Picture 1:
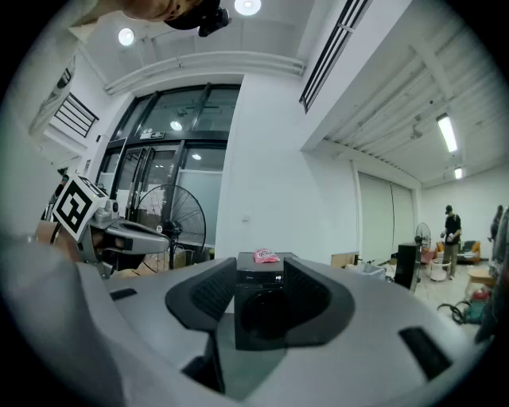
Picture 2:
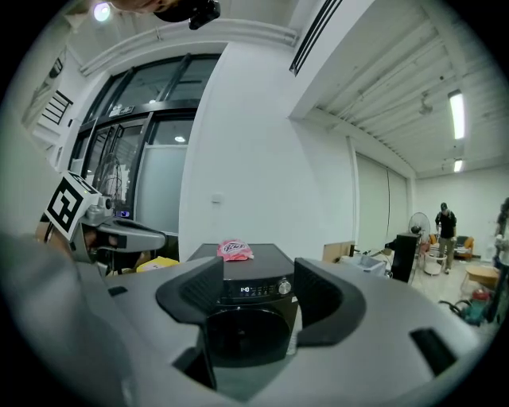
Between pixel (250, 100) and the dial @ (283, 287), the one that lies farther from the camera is pixel (250, 100).
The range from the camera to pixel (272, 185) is 4.3 feet.
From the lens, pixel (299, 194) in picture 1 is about 5.6 feet away.
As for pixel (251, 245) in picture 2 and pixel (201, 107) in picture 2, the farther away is pixel (201, 107) in picture 2.
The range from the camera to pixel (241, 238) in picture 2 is 4.0 feet.
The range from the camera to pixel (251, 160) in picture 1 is 5.7 feet.
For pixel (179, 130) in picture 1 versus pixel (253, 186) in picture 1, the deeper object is pixel (179, 130) in picture 1.
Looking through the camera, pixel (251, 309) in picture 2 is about 1.4 feet away.
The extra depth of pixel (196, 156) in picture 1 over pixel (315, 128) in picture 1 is 2.4 feet.
